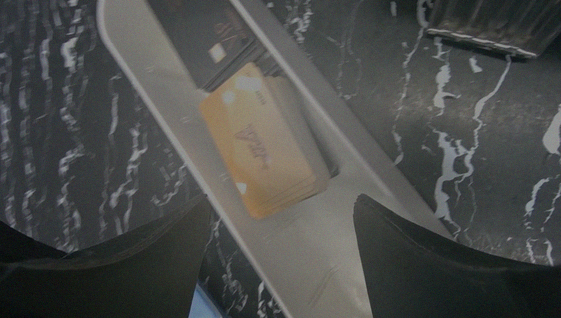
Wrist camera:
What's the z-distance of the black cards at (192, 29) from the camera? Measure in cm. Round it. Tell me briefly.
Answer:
The distance from the camera to the black cards at (192, 29) is 21 cm.
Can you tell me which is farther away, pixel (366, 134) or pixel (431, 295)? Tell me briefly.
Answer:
Between pixel (431, 295) and pixel (366, 134), the one that lies farther from the camera is pixel (366, 134).
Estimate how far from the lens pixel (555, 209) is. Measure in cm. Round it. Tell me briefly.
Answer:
In this image, the depth of pixel (555, 209) is roughly 19 cm.
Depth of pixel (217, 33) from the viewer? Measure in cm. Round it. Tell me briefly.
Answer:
From where the picture was taken, pixel (217, 33) is about 20 cm away.
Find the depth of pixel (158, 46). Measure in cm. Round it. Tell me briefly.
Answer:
Pixel (158, 46) has a depth from the camera of 26 cm.
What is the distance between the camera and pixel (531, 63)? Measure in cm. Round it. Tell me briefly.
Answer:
The estimated depth of pixel (531, 63) from the camera is 18 cm.
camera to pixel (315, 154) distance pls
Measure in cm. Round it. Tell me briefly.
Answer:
The camera sees pixel (315, 154) at a depth of 20 cm.
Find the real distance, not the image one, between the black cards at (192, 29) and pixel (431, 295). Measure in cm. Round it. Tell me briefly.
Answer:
The 3D distance between the black cards at (192, 29) and pixel (431, 295) comes to 21 cm.
